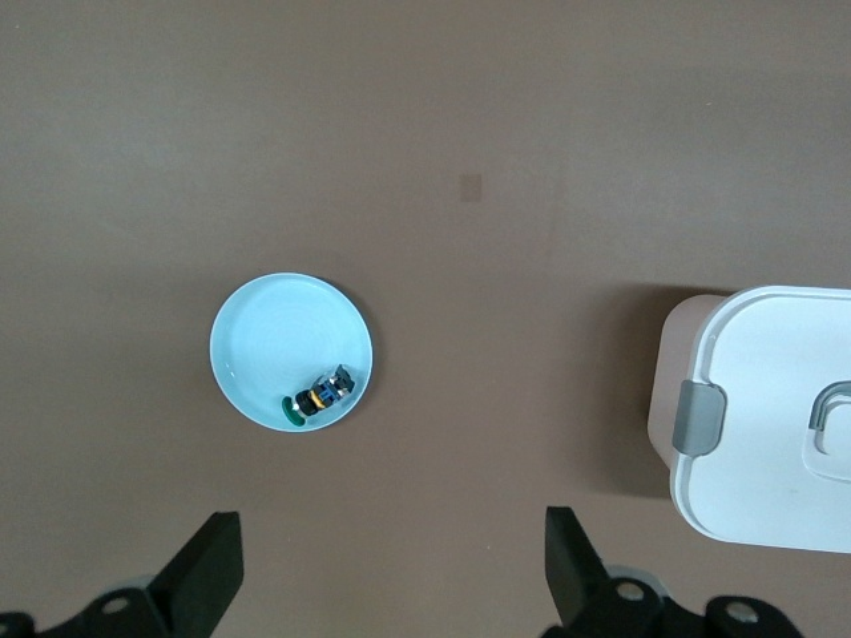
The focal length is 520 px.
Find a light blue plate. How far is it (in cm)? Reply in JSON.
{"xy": [287, 326], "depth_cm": 59.3}
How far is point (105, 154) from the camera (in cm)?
56.5
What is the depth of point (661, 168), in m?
0.550
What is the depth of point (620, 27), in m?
0.526
